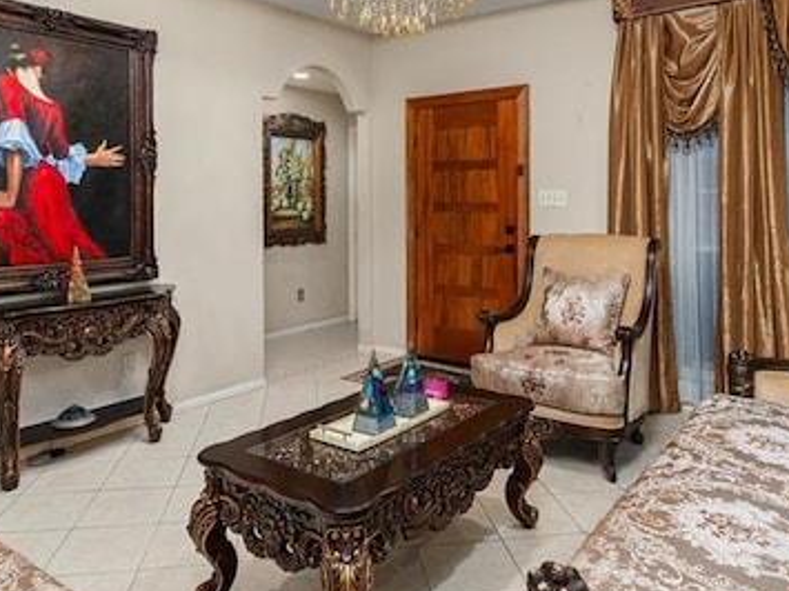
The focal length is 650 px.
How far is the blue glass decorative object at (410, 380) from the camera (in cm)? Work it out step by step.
Opposite edges: (408, 352), (419, 415)
Real size ≈ 22.7 cm
Size in the image = √((419 - 408)² + (415 - 352)²) = 64 px
Depth = focal length · real size / size in the image = 650 · 22.7 / 64 = 230.5 cm
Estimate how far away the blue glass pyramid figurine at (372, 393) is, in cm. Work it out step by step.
Opposite edges: (374, 352), (356, 430)
Real size ≈ 27.1 cm
Size in the image = √((374 - 356)² + (430 - 352)²) = 80 px
Depth = focal length · real size / size in the image = 650 · 27.1 / 80 = 220.2 cm
